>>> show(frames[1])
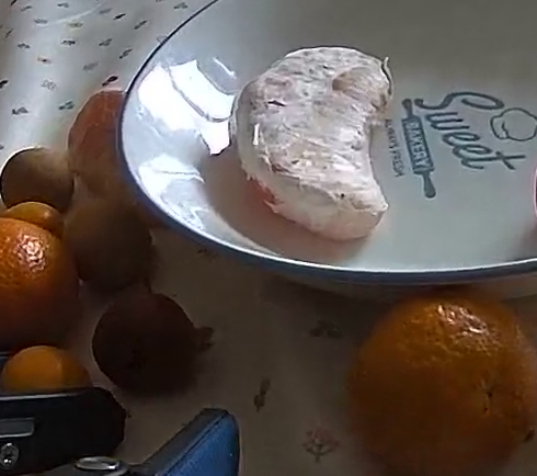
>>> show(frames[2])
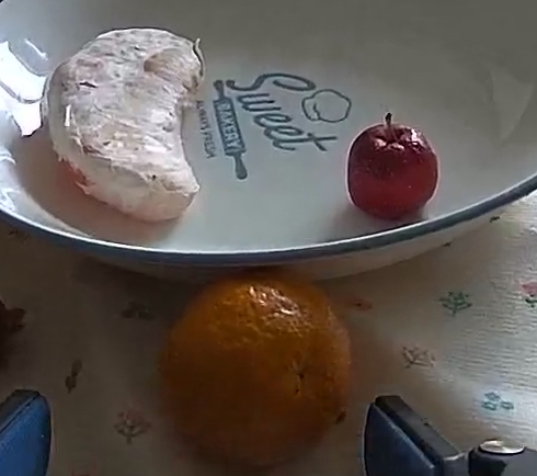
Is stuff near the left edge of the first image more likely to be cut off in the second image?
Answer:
Yes.
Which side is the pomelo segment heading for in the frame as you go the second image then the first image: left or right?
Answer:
Right.
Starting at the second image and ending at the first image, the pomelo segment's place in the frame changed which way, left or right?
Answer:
Right.
